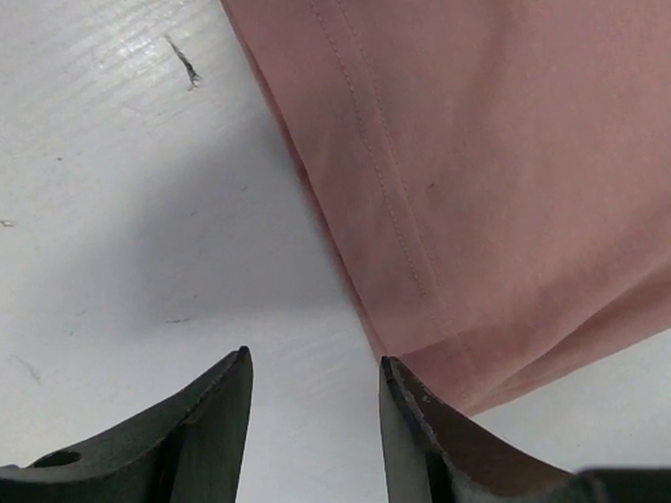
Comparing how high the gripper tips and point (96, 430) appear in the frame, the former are higher.
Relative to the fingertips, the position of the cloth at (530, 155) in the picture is higher.
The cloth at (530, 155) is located 0.091 metres from the end effector's fingertips.
